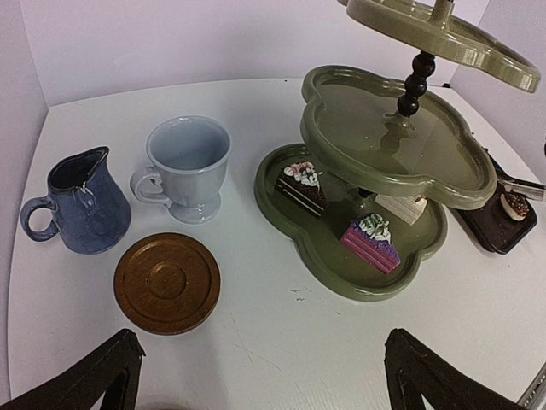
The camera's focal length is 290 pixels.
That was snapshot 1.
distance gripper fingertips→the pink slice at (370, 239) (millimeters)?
238
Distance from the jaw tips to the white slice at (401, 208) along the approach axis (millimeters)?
253
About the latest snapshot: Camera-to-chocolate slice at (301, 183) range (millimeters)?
348
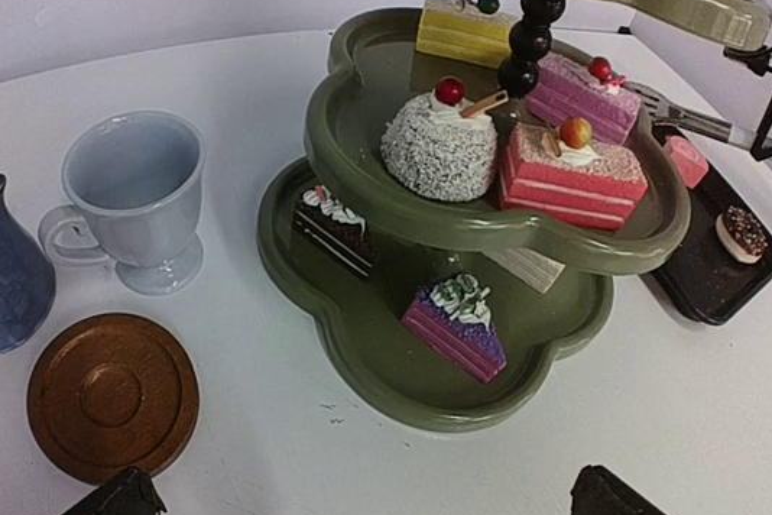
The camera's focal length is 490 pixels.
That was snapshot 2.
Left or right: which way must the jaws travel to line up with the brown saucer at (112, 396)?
left
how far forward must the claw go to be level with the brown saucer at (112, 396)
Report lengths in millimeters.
132
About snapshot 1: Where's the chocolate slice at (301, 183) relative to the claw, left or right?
right
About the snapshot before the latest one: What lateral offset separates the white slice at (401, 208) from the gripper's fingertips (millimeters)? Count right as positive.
178
